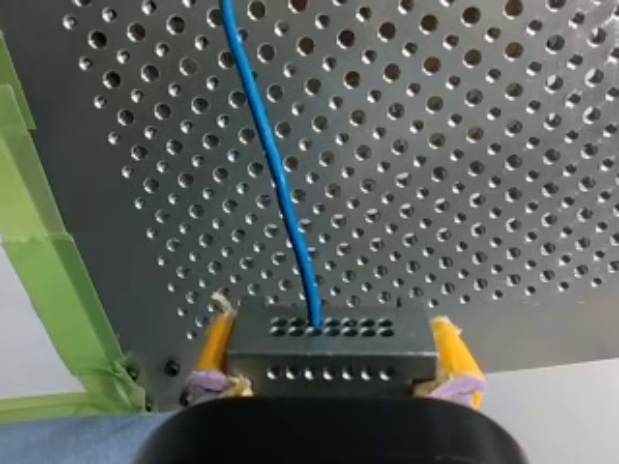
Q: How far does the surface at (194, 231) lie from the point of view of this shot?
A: Approx. 0.347 m
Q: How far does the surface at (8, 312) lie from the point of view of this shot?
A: Approx. 0.385 m
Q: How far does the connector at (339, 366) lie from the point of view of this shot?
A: Approx. 0.113 m
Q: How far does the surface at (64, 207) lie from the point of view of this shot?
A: Approx. 0.342 m
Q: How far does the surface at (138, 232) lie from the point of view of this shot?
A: Approx. 0.349 m
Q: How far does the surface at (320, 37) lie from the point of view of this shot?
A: Approx. 0.289 m
